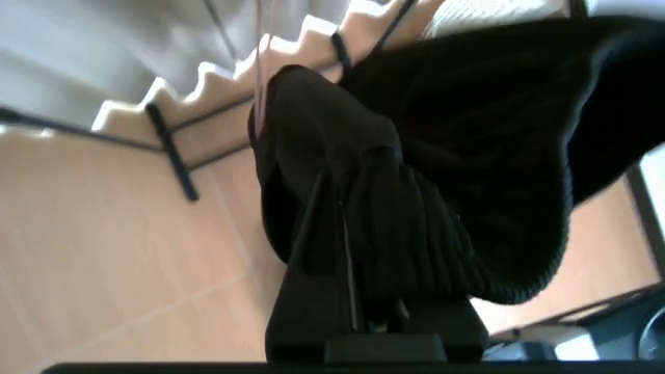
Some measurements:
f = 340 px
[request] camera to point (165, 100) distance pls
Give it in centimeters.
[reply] Its depth is about 128.7 centimeters.
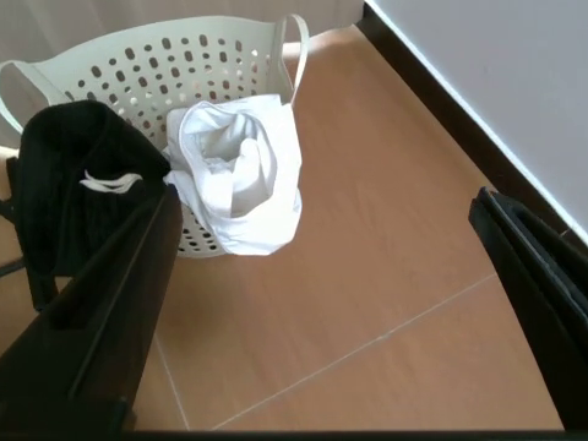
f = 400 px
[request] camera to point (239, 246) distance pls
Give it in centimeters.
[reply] Its depth is about 51.7 centimeters.
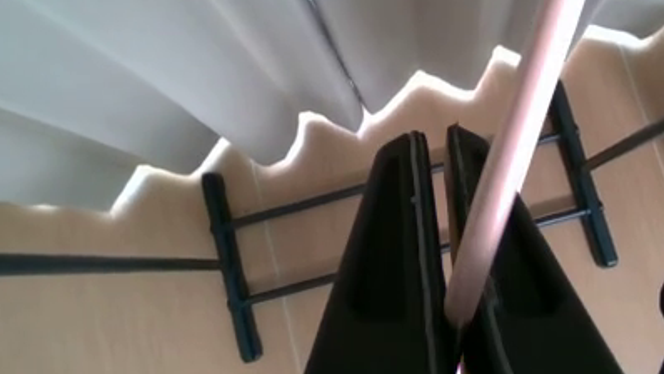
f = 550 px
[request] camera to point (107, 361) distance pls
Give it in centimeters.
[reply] Its depth is about 121.8 centimeters.
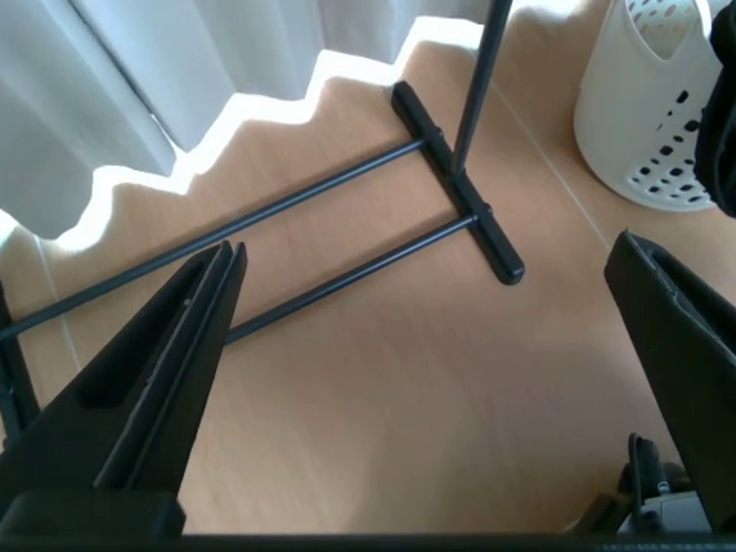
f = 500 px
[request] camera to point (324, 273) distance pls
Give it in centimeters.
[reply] Its depth is about 81.6 centimeters.
